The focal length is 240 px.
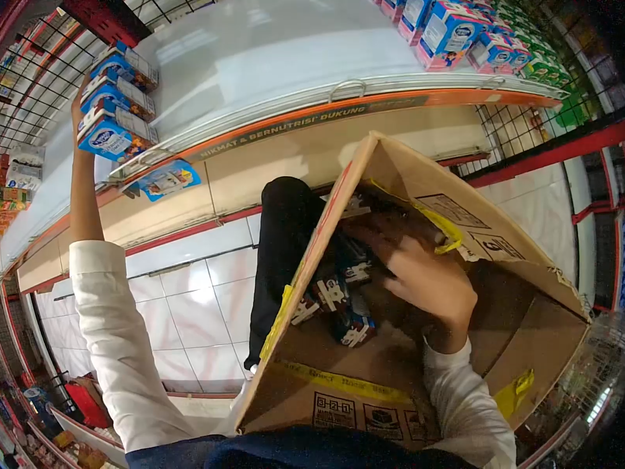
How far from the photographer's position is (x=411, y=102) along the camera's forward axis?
274mm

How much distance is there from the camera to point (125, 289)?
9.26 inches

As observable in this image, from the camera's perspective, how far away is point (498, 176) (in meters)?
0.758

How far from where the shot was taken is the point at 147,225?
0.628 m

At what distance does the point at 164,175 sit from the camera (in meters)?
0.289

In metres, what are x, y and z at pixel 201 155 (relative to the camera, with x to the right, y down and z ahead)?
(-0.146, -0.107, 0.283)

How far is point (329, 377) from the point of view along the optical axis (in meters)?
0.238

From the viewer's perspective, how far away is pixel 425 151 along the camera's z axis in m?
0.622

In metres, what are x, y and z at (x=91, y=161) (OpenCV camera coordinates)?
(-0.291, -0.100, 0.207)

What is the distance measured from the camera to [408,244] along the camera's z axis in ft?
0.694

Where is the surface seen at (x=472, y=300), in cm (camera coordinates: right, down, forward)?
(16.4, 6.5, 19.8)

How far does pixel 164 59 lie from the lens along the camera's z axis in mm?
253

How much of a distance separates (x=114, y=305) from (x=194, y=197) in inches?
18.12
